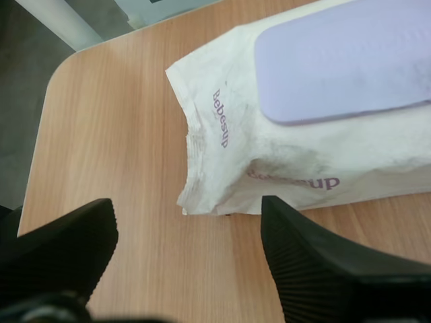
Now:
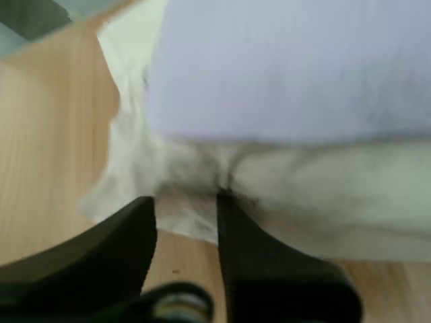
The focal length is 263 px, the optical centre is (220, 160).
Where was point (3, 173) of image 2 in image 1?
[95, 145]
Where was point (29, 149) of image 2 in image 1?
[117, 128]
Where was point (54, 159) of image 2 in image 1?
[138, 136]
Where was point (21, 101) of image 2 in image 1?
[110, 92]
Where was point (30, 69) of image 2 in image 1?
[119, 68]
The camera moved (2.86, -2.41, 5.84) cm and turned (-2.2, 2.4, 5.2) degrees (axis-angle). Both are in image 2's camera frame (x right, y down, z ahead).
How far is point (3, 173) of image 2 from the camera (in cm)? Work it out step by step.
Match in image 1: (95, 145)
Lens distortion: small
Without the rotation = (95, 145) rotated by (2.2, -2.4, -5.2) degrees = (80, 147)
Disparity in x = 80 - 3 = 77 px
Pixels from centre = 80 - 220 = -140 px
Depth = (focal length * move right - pixels from centre * move ahead) / disparity = (263 * 2.86 - (-140) * 5.84) / 77 = (752.18 - (-817.6)) / 77 = 1569.78 / 77 = 20.4 cm
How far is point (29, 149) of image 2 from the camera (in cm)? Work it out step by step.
Match in image 1: (117, 128)
Lens distortion: small
Without the rotation = (117, 128) rotated by (2.2, -2.4, -5.2) degrees = (101, 127)
Disparity in x = 101 - 29 = 72 px
Pixels from centre = 101 - 220 = -119 px
Depth = (focal length * move right - pixels from centre * move ahead) / disparity = (263 * 2.86 - (-119) * 5.84) / 72 = (752.18 - (-694.96)) / 72 = 1447.14 / 72 = 20.1 cm
